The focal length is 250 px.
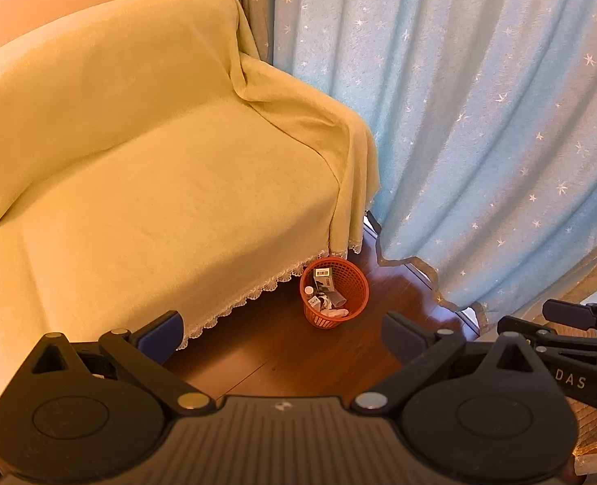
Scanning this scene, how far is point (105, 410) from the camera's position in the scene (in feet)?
0.134

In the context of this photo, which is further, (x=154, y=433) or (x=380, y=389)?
(x=380, y=389)

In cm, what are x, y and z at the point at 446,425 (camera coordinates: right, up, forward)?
(3.6, -4.3, 4.2)

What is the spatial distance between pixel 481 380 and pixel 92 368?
0.135 meters

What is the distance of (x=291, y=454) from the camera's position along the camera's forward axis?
4.0 centimetres

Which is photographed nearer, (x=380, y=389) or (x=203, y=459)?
(x=203, y=459)

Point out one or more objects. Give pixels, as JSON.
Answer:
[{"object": "brown wooden floor", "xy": [291, 356]}, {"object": "yellow cover", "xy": [148, 193]}, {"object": "green-and-white box", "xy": [324, 278]}, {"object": "orange mesh basket", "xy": [356, 281]}]

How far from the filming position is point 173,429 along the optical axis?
0.043 meters

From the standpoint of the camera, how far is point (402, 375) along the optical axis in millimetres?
65

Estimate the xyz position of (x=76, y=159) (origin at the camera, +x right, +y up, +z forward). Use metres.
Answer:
(-0.704, 0.273, 0.555)

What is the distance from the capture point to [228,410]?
2.06 inches

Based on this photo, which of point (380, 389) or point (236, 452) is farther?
point (380, 389)

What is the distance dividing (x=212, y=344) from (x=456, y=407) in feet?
3.170

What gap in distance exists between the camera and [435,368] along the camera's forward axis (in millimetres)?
66

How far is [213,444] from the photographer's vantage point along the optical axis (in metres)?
0.041

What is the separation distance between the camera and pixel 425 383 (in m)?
0.062

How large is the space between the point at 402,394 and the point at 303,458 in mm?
33

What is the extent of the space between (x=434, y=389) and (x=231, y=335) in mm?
948
